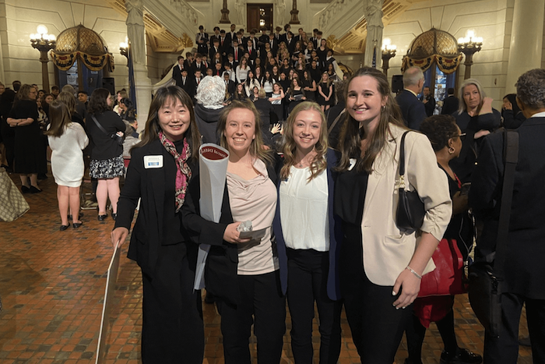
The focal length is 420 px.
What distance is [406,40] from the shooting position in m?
17.8

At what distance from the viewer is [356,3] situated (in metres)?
16.0

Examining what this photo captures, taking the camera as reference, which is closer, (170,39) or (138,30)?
(138,30)

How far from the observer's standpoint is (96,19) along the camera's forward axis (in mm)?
16969

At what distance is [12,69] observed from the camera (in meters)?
14.8

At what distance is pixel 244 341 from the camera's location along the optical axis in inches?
86.4

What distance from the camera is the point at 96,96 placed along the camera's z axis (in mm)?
5344

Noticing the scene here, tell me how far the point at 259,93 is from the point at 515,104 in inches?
173

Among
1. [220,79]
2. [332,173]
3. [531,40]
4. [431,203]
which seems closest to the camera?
[431,203]

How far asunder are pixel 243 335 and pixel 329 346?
0.47 m

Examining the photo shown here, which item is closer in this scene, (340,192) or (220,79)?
(340,192)

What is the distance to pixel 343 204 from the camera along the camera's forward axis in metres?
1.99

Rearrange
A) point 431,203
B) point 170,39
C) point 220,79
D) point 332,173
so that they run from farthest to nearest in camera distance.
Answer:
point 170,39
point 220,79
point 332,173
point 431,203

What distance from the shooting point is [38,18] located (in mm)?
15367

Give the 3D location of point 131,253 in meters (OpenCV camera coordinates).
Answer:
(-0.77, 0.39, 2.29)

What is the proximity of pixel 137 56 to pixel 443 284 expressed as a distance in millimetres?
14037

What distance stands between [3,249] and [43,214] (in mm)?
1549

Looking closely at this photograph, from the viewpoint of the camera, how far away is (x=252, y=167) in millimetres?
2242

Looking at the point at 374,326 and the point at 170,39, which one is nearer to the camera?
the point at 374,326

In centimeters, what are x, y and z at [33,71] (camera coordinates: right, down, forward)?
(-868, -401, 1530)

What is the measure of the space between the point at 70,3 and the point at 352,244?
17892 mm

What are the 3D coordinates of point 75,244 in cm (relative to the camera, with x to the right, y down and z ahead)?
(-239, 75, 512)

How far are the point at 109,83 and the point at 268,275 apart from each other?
9831mm
